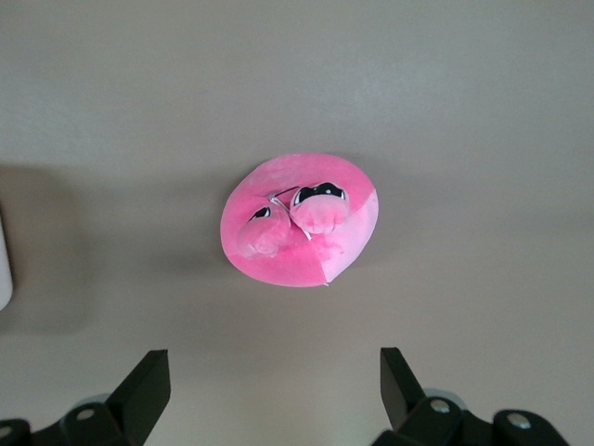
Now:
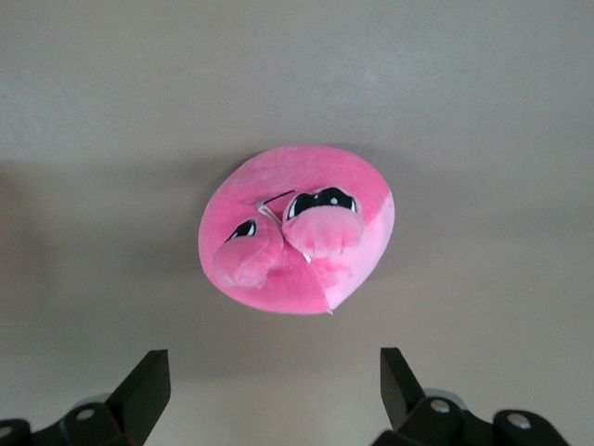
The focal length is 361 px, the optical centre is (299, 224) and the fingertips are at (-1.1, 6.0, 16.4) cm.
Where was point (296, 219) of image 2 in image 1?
[300, 205]
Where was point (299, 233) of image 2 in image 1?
[302, 215]
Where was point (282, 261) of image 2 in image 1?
[289, 239]
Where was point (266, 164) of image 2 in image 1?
[276, 167]
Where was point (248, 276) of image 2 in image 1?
[265, 245]
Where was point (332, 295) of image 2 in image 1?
[328, 267]
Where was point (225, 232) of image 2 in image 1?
[245, 218]
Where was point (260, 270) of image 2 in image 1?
[274, 241]
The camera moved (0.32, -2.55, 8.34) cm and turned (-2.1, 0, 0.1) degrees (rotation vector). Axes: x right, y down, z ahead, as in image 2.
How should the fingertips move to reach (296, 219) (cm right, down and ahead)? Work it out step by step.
Match in image 1: (300, 205)
Lens distortion: small
Corrected for the turn = (300, 205) rotated by (2.1, 0, -0.1) degrees = (300, 192)
Shift in y = 192 - 219 = -27 px
Pixels from centre = 192 - 224 = -32 px
Depth = (focal length · move down - pixels from centre · move ahead) / shift = (361 · (-2.55) - (-32) · 8.34) / (-27) = (-920.55 - (-266.88)) / (-27) = -653.67 / (-27) = 24.2 cm
Right of the camera = (x - centre x) · depth / focal length = (296 - 299) · 24.2 / 361 = -0.2 cm
Down from the camera = (y - centre y) · depth / focal length = (219 - 224) · 24.2 / 361 = -0.3 cm
From the fingertips = (right, down, depth) - fingertips = (-0.2, -0.3, 24.2) - (-1.1, 6.0, 16.4) = (0.9, -6.3, 7.8) cm
Would the fingertips close on that exact spot? no
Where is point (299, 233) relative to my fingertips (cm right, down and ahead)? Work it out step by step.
Match in image 1: (302, 215)
Lens distortion: small
Corrected for the turn = (302, 215) rotated by (2.1, 0, -0.1) degrees = (302, 202)
Shift in y = 202 - 233 = -31 px
Pixels from centre = 202 - 224 = -22 px
Depth = (focal length · move down - pixels from centre · move ahead) / shift = (361 · (-2.55) - (-22) · 8.34) / (-31) = (-920.55 - (-183.48)) / (-31) = -737.07 / (-31) = 23.8 cm
Right of the camera = (x - centre x) · depth / focal length = (299 - 299) · 23.8 / 361 = 0.0 cm
Down from the camera = (y - centre y) · depth / focal length = (233 - 224) · 23.8 / 361 = 0.6 cm
From the fingertips = (right, down, depth) - fingertips = (0.0, 0.6, 23.8) - (-1.1, 6.0, 16.4) = (1.1, -5.4, 7.4) cm
Would the fingertips close on that exact spot? no
